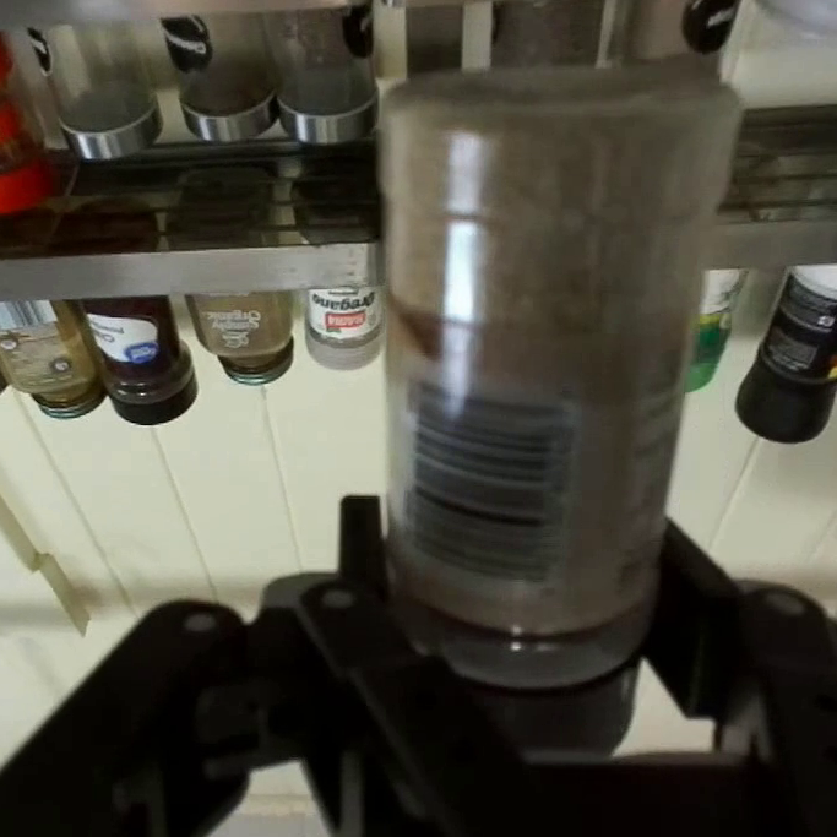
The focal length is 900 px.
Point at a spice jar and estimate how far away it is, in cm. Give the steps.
Position in the image: (215, 44)
Endpoints: (179, 85), (271, 62)
Apparent size = sqrt((271 - 179)**2 + (85 - 62)**2) = 95 px
True size ~ 4.0 cm
Distance from the camera = focal length * true size / apparent size = 900 * 4.0 / 95 = 37.9 cm
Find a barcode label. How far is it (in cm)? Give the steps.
Position in the image: (493, 445)
Endpoints: (412, 475), (568, 492)
Apparent size = sqrt((568 - 412)**2 + (492 - 475)**2) = 157 px
True size ~ 2.2 cm
Distance from the camera = focal length * true size / apparent size = 900 * 2.2 / 157 = 12.6 cm
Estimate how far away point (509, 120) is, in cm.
10.2
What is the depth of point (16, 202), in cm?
41.3
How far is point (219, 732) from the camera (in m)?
0.12
